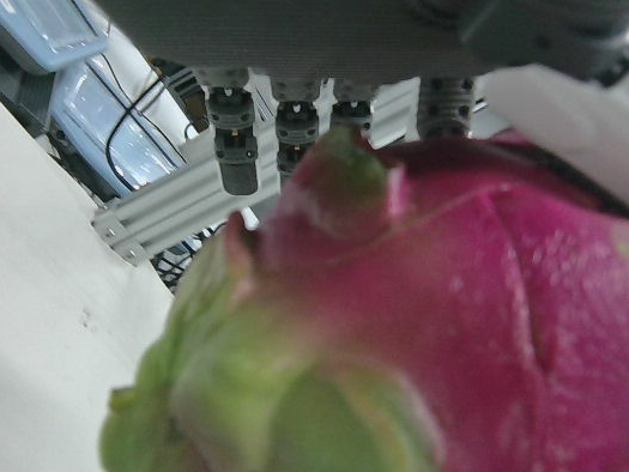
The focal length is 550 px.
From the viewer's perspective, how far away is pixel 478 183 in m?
0.086

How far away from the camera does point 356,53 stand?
87 mm

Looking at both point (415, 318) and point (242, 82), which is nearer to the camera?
point (415, 318)

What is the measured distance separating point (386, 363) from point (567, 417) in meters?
0.024

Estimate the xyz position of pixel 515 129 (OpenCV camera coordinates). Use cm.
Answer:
(3.4, -1.8, 9.5)

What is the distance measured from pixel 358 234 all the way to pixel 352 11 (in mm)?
33

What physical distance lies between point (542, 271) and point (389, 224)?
2.2 cm

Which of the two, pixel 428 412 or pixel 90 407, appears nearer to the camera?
pixel 428 412

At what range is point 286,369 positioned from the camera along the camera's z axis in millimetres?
78

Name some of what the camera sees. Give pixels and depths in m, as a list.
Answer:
- dragon fruit (487,325): 0.077 m

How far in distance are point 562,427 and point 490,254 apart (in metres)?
0.024

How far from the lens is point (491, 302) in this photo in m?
0.077

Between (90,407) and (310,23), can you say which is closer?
(310,23)

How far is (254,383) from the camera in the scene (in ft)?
0.252

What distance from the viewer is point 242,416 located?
7.7cm

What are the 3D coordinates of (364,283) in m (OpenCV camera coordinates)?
(0.007, 0.007, 0.082)

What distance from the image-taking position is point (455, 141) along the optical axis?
10.0 cm

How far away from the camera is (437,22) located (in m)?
0.079
